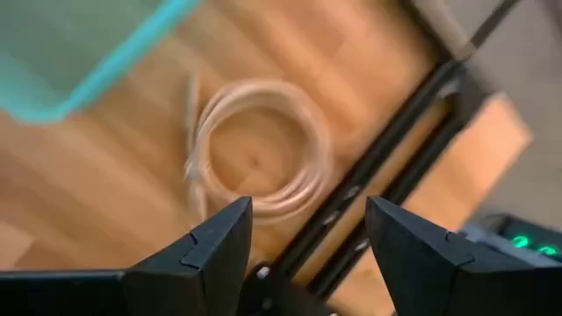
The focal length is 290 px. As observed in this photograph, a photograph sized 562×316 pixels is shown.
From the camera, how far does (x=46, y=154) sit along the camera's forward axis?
240mm

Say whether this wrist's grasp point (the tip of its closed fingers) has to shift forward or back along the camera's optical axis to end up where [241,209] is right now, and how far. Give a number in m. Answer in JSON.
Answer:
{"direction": "back", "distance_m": 0.020}

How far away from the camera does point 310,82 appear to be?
11.52 inches

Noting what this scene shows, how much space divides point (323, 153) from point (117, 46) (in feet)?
0.708

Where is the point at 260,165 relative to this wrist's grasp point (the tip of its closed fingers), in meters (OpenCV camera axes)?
(-0.037, -0.012, 0.185)

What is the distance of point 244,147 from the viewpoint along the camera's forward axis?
286 millimetres

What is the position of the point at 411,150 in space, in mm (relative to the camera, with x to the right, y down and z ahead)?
(146, -11, 329)

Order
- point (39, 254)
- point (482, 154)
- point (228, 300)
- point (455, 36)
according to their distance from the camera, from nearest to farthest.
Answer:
1. point (228, 300)
2. point (39, 254)
3. point (455, 36)
4. point (482, 154)

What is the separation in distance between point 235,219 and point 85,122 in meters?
0.232

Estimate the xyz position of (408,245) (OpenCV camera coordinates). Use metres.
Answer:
(0.033, 0.023, 0.076)

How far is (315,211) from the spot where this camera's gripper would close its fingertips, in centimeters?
21.5

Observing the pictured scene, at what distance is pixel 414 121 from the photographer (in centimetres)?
31.4

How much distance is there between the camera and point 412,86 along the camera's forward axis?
32.6cm

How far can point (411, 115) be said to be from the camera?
0.316 metres

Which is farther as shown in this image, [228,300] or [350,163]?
[350,163]

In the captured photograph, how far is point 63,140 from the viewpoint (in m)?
0.242

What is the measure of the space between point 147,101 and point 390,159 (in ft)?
0.842

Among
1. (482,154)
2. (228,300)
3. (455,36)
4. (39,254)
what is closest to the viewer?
(228,300)

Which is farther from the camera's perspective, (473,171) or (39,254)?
(473,171)

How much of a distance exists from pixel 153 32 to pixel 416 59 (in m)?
0.275

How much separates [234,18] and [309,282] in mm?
289

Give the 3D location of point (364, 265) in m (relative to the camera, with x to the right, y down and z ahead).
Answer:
(0.094, 0.126, 0.337)

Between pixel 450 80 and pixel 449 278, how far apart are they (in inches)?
12.54

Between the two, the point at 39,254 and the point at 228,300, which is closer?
the point at 228,300

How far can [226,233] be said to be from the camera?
73mm

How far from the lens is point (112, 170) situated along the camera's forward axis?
257mm

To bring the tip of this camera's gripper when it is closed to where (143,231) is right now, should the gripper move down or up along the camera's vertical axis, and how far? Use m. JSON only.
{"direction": "down", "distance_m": 0.051}
